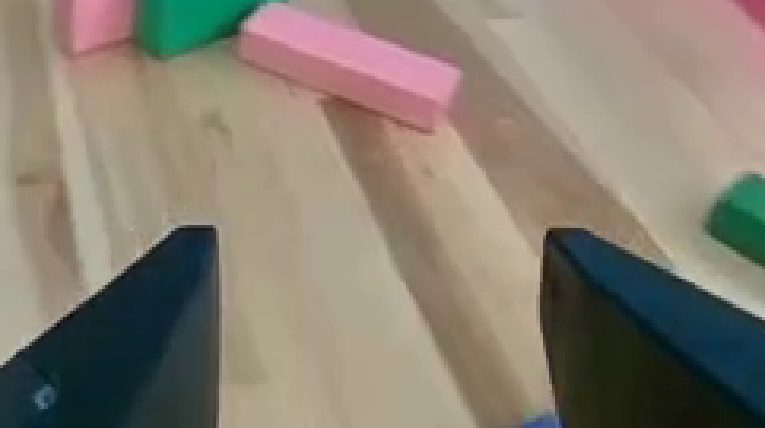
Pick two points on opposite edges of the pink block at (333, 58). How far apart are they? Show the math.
Physical size ≈ 7.6 cm
Edge pixels: (243, 25), (448, 101)
Size in pixels = √((448 - 243)² + (101 - 25)²) = 219 px
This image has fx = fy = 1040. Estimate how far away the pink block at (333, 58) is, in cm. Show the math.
Depth = focal length · physical size / size in pixels = 1040 · 7.6 / 219 = 36.1 cm
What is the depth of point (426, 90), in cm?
34.6
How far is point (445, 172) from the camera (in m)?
0.334
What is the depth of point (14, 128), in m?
0.318
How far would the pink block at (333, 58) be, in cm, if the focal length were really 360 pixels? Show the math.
Depth = focal length · physical size / size in pixels = 360 · 7.6 / 219 = 12.5 cm
